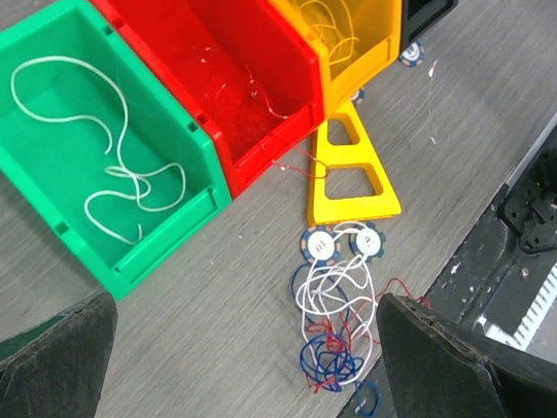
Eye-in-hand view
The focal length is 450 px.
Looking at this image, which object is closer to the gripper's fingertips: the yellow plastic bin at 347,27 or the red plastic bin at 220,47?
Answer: red plastic bin
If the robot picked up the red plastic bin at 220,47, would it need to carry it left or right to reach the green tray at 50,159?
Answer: left
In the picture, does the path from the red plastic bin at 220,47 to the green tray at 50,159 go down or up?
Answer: down
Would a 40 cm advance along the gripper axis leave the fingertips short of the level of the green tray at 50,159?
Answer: No
